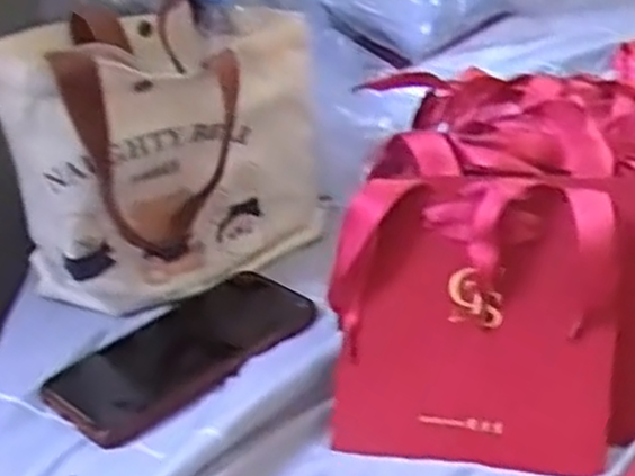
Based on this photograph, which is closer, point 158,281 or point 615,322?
point 615,322

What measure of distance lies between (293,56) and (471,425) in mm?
300

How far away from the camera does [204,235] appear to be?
1.994ft

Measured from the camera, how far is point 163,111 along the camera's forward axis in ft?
1.878

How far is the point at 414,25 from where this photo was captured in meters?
0.941

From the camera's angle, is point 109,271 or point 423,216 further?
point 109,271

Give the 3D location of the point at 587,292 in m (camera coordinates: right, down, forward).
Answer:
(0.136, 0.027, 0.439)

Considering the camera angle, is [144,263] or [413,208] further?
[144,263]

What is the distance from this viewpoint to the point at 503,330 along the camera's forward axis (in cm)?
45.1

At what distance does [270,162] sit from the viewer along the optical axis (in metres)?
0.627

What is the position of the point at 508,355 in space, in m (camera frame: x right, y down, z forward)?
(0.098, 0.060, 0.448)

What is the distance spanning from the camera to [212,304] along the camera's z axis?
0.644 meters

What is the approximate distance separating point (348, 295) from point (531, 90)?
22.1 cm

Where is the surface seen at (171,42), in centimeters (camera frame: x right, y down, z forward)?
(-9.9, -13.2, 61.7)

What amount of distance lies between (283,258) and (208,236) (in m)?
0.060

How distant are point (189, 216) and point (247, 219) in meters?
0.060

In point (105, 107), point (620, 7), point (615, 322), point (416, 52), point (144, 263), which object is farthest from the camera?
point (620, 7)

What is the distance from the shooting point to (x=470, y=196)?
1.576 ft

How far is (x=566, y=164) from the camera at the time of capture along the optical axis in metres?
0.484

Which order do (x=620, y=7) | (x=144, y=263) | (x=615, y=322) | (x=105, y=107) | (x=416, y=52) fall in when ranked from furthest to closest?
(x=620, y=7), (x=416, y=52), (x=144, y=263), (x=105, y=107), (x=615, y=322)

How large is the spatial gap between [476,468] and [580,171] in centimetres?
16.8

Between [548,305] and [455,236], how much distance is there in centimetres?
5.9

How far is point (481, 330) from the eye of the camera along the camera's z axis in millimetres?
453
